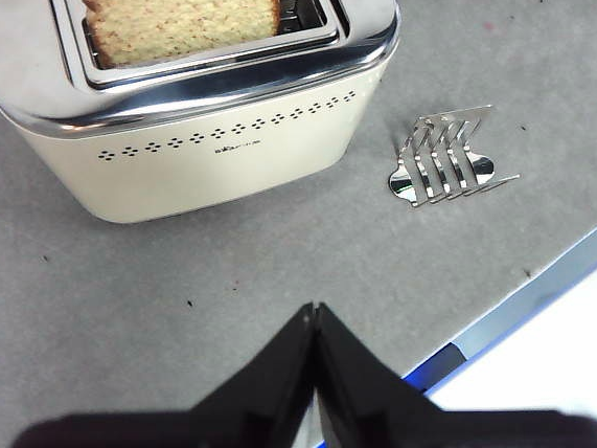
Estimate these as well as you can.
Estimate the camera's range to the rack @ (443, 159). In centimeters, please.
roughly 48.2 centimeters
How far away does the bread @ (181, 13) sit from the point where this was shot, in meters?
roughly 0.279 meters
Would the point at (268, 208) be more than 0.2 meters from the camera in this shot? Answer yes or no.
yes
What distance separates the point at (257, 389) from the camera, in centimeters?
roughly 8.5 centimeters
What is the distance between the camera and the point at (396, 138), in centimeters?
roughly 48.3 centimeters
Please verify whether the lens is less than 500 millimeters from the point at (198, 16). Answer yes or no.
yes
